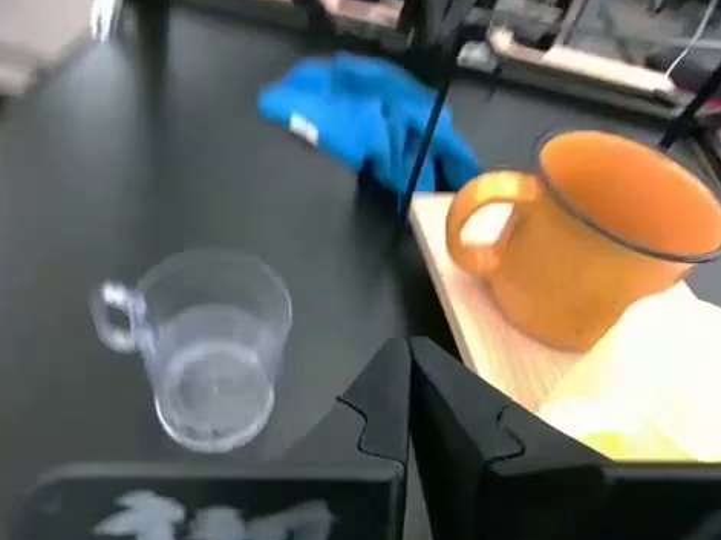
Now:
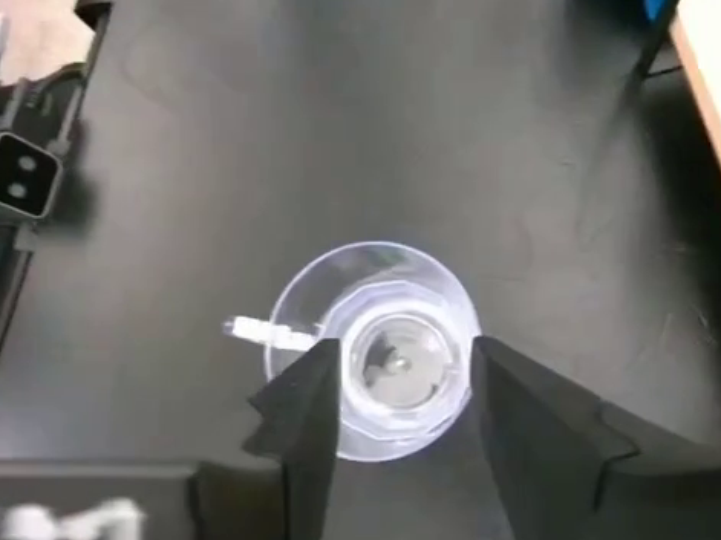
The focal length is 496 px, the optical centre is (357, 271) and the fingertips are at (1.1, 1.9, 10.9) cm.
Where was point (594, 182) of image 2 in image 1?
[367, 312]
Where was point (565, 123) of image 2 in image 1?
[349, 261]
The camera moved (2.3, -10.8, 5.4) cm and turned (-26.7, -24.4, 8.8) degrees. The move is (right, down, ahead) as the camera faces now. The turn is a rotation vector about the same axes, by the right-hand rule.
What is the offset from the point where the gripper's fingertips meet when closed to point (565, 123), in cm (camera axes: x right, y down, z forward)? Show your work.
Same point in image 1: (349, 261)
Lens distortion: small
Without the rotation = (349, 261) rotated by (26.7, 24.4, -8.8) degrees = (568, -26)
Shift in y = -26 - 123 = -149 px
Pixels from centre = -26 - 271 = -297 px
Depth = (focal length * move down - pixels from centre * move ahead) / shift = (496 * (-10.8) - (-297) * 5.4) / (-149) = (-5356.8 - (-1603.8)) / (-149) = -3753 / (-149) = 25.2 cm
Right of the camera ~ 10.7 cm
Down from the camera ~ -7.6 cm
From the fingertips = (right, down, depth) - fingertips = (10.7, -7.6, 25.2) - (1.1, 1.9, 10.9) = (9.6, -9.5, 14.3) cm
Between the fingers? no
